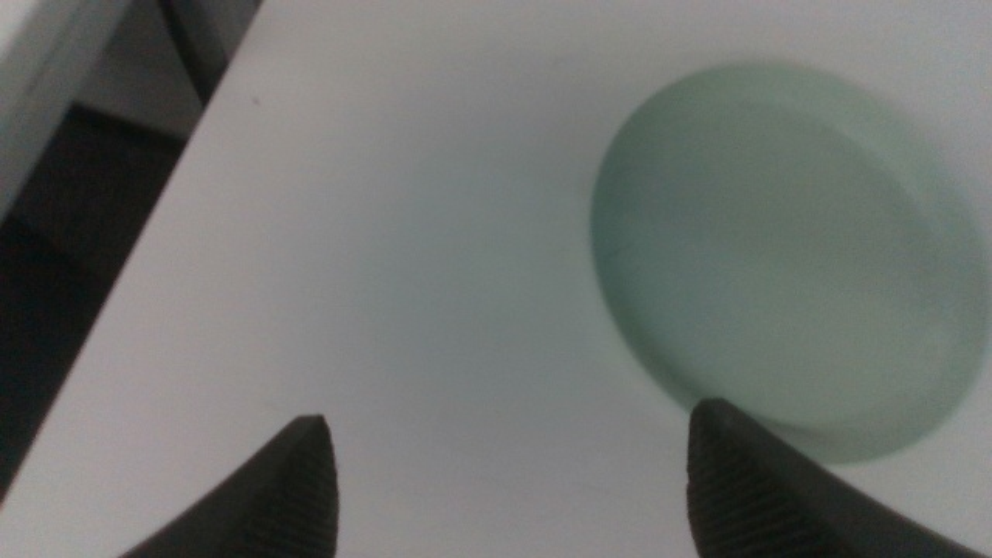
**Say whether the arm needs to shift left or right to align with the green bowl at [788, 254].**
right

